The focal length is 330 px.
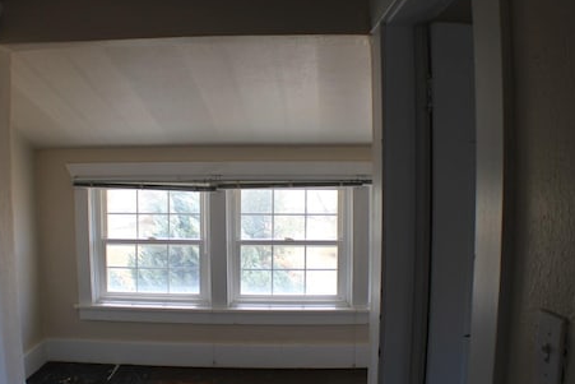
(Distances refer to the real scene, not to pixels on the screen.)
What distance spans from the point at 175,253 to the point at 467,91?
7.71 feet

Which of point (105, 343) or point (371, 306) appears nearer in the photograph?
point (371, 306)

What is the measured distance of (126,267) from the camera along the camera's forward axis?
2.70 m

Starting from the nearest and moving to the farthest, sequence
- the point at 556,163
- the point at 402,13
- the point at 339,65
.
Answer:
1. the point at 556,163
2. the point at 402,13
3. the point at 339,65

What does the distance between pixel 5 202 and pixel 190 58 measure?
3.39ft

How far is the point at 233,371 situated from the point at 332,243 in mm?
1311

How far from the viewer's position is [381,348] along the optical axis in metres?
1.09

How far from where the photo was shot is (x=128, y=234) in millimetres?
2703

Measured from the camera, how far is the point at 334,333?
2719mm

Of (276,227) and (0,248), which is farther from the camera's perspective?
(276,227)

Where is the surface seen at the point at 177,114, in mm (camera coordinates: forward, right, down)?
(2126, -714, -492)

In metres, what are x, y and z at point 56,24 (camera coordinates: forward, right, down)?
(1.16, -0.83, -0.59)

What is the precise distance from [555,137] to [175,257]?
266 centimetres

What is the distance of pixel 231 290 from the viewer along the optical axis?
2708mm

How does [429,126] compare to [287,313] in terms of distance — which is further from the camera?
[287,313]

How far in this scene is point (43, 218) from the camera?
2560mm

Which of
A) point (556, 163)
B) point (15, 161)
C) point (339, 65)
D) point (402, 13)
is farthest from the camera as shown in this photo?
point (15, 161)

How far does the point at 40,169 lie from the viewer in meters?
2.55

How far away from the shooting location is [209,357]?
8.49 ft

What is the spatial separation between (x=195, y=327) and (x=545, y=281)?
2.59 m

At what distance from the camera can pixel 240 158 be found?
2627mm

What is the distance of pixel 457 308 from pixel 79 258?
2692 mm

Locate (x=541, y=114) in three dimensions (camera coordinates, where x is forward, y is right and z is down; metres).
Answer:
(0.52, 0.35, -0.11)
